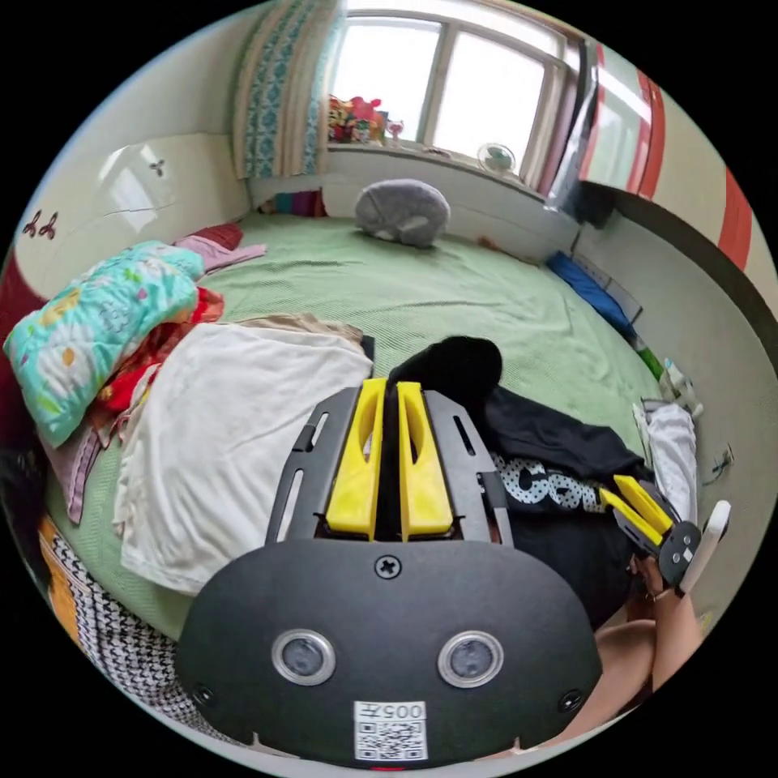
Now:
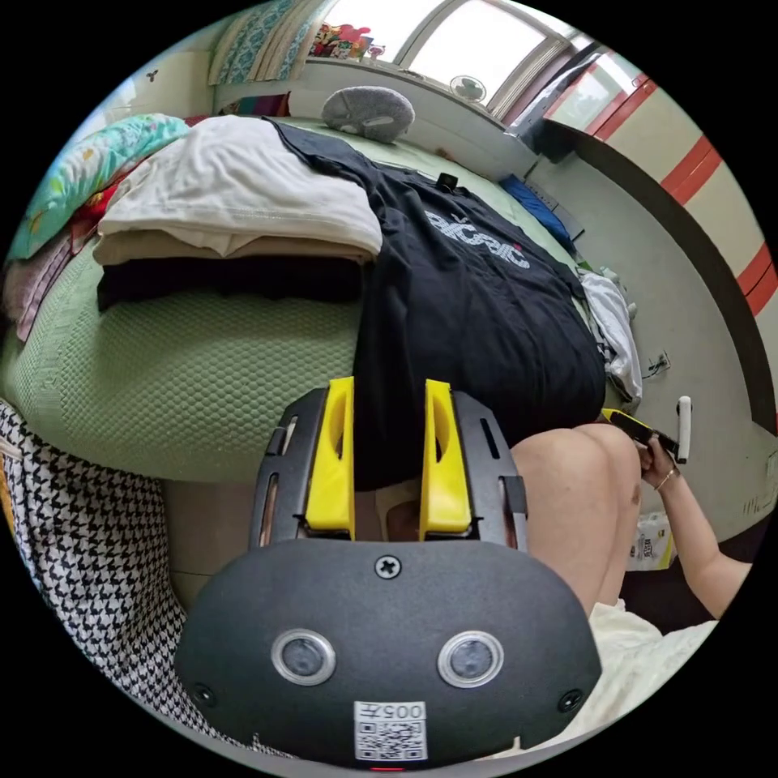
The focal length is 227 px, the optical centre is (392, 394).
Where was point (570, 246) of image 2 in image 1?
[628, 331]
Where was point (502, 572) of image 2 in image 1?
on the gripper
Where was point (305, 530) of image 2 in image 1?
on the gripper
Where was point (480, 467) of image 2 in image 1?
moved
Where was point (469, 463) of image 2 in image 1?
moved
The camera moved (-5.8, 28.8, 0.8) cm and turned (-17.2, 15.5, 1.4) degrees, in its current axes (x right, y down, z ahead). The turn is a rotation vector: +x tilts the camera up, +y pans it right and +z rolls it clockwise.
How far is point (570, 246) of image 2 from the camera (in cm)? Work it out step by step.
Match in image 1: (628, 331)
Lens distortion: too large to triangulate
Depth ≈ 98.6 cm
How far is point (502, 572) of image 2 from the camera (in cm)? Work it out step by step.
Match in image 1: it moves with the camera, so can't triangulate
Depth ≈ 4.3 cm
